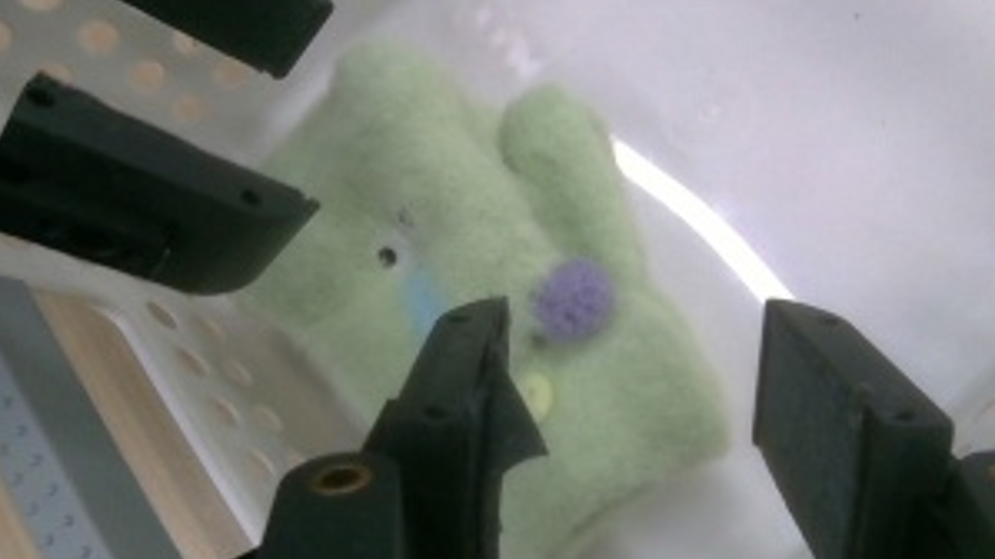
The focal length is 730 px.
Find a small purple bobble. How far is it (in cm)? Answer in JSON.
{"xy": [577, 291], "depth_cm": 13.9}
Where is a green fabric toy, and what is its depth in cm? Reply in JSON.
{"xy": [467, 194], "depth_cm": 13.8}
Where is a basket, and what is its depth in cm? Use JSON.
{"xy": [933, 101], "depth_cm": 18.5}
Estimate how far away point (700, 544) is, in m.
0.17
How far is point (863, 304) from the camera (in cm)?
17.6
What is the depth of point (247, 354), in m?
0.19
